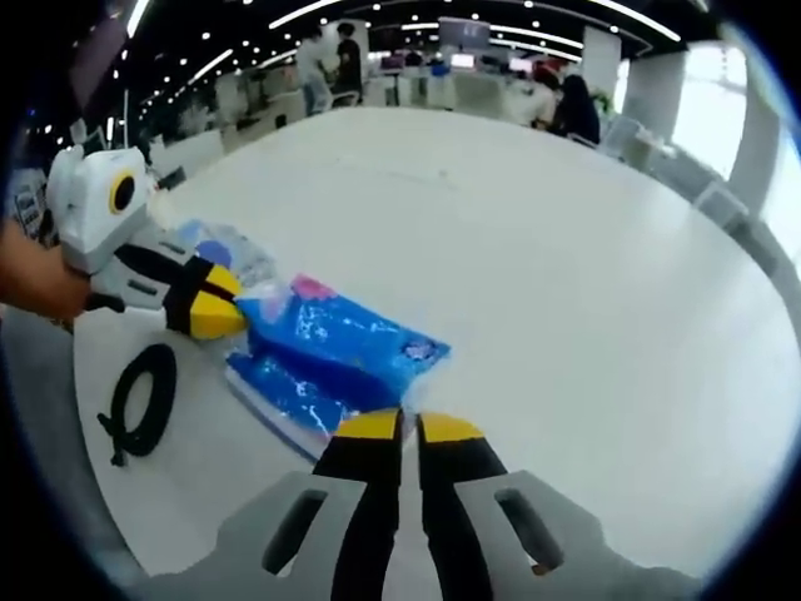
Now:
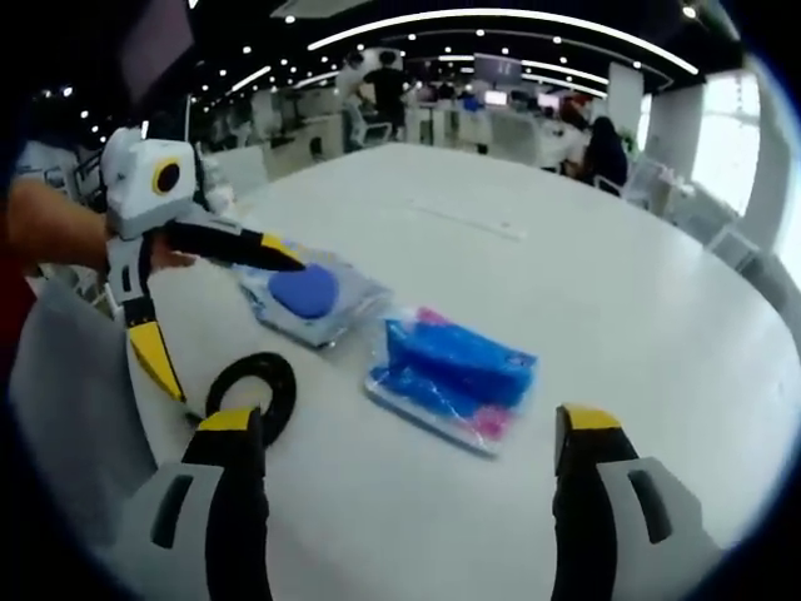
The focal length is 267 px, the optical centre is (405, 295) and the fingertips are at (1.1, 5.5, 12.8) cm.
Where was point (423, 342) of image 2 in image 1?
[289, 325]
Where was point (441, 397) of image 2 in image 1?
[302, 399]
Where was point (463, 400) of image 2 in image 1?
[332, 404]
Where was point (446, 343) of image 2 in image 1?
[317, 327]
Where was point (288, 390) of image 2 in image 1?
[165, 384]
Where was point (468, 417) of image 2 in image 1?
[332, 428]
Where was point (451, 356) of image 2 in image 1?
[317, 346]
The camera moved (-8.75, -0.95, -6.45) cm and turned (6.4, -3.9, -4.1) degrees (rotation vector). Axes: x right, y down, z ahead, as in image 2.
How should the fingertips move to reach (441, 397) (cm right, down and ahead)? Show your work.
Same point in image 1: (302, 399)
Lens distortion: too large to triangulate
Depth by eye ~ 20.6 cm
Right of the camera ~ 2.9 cm
Down from the camera ~ 8.3 cm
Offset = (right, down, depth) - fingertips = (2.9, 8.3, 20.6) - (1.1, 5.5, 12.8) = (1.8, 2.8, 7.8) cm
Between the fingers? no
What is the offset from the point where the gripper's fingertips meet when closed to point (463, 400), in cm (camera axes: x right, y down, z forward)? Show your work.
Same point in image 1: (332, 404)
Lens distortion: too large to triangulate
Depth by eye ~ 20.3 cm
Right of the camera ~ 4.7 cm
Down from the camera ~ 8.5 cm
Offset = (right, down, depth) - fingertips = (4.7, 8.5, 20.3) - (1.1, 5.5, 12.8) = (3.6, 3.0, 7.5) cm
Between the fingers? no
